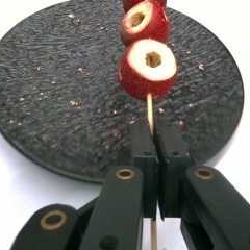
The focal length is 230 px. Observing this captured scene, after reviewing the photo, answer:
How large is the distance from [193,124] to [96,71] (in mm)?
95

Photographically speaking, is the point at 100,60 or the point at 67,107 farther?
the point at 100,60

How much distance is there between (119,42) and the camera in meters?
0.224

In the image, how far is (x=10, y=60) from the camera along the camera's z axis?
0.606ft

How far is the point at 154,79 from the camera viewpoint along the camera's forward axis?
9.3cm

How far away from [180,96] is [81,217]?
14.7 cm

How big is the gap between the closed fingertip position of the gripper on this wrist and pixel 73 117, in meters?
0.077

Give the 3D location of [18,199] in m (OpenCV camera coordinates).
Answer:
(-0.069, 0.048, 0.147)

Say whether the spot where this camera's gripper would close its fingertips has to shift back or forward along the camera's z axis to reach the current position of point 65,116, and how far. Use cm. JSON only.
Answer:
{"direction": "forward", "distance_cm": 5.6}

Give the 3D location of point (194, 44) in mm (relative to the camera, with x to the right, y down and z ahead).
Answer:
(68, -79, 221)

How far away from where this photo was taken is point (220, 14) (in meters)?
0.286

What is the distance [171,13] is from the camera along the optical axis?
0.239m

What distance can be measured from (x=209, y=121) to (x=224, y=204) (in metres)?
0.122

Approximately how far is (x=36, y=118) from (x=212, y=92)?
0.461 feet

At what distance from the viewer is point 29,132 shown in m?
0.151

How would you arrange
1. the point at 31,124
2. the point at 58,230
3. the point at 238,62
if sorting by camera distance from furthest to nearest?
the point at 238,62 > the point at 31,124 > the point at 58,230

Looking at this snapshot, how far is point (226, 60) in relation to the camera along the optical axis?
0.668 feet

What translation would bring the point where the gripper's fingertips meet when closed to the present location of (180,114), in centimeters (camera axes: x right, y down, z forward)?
(3.3, -1.6, 6.5)

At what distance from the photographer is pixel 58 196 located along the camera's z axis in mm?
150

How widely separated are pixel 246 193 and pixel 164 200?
11.2 centimetres

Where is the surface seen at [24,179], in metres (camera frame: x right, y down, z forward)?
(-0.068, 0.037, 0.154)

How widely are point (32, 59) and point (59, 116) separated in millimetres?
63

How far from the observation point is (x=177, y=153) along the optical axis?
7.8cm

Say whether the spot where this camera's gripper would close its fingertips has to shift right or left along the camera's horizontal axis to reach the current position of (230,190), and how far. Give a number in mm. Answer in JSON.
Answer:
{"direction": "right", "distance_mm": 18}

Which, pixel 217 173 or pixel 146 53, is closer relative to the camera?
pixel 217 173

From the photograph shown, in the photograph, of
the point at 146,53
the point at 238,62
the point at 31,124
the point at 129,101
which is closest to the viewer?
the point at 146,53
